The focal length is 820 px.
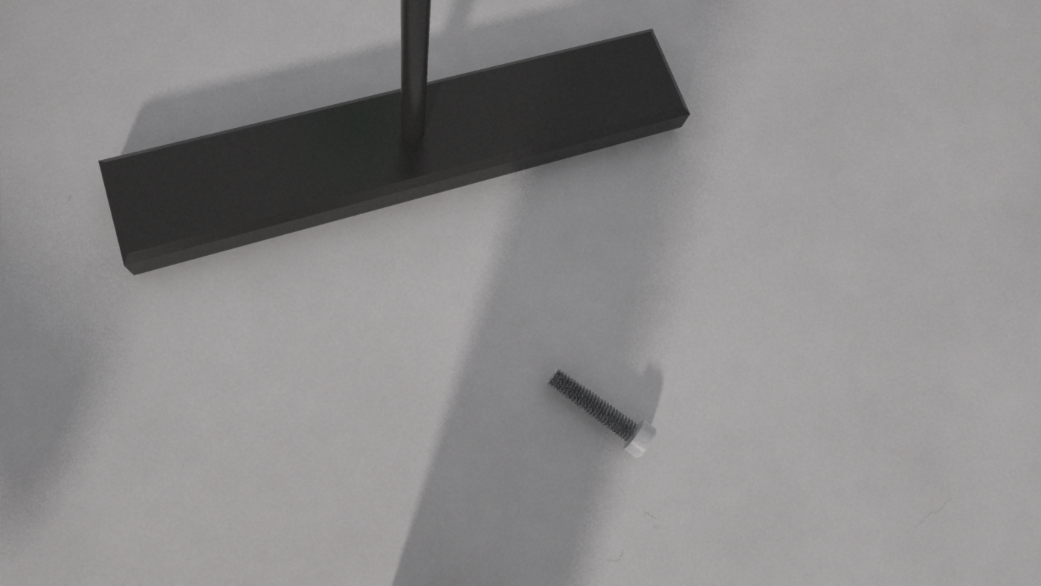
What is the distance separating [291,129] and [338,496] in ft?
0.320

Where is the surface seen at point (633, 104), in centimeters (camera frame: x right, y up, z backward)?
(3.3, 5.4, -23.7)

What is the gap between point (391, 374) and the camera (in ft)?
0.711

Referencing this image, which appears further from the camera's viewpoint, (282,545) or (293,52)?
(293,52)

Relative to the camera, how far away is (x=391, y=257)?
226mm

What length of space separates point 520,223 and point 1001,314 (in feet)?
0.485

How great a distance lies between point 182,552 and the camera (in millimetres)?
198

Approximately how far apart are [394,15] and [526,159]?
6.4 centimetres

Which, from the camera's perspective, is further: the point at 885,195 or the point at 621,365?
the point at 885,195

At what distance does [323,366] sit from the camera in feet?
0.705

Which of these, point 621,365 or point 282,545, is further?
point 621,365

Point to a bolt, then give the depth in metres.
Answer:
(606,414), 0.215 metres

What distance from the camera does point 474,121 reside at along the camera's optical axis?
228 mm

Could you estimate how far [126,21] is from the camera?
23.6 centimetres

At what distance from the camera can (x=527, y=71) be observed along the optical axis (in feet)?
0.772

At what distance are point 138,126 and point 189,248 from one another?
44 mm

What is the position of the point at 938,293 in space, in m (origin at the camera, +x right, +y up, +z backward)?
(0.125, 0.000, -0.246)

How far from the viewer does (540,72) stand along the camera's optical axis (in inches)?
9.28
